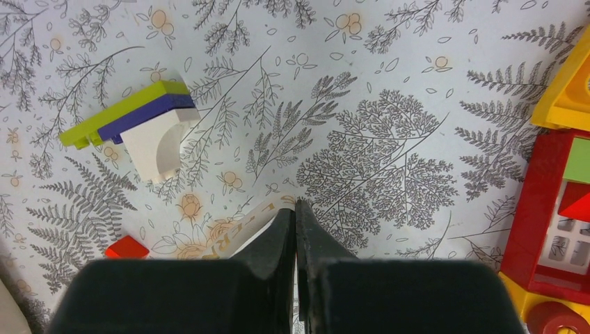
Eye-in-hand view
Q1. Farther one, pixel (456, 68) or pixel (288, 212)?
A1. Pixel (456, 68).

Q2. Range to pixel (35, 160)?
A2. 26.6cm.

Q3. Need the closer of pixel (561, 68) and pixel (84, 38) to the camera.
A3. Pixel (561, 68).

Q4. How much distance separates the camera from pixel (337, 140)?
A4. 22.2cm.

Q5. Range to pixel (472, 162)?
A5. 21.0cm.

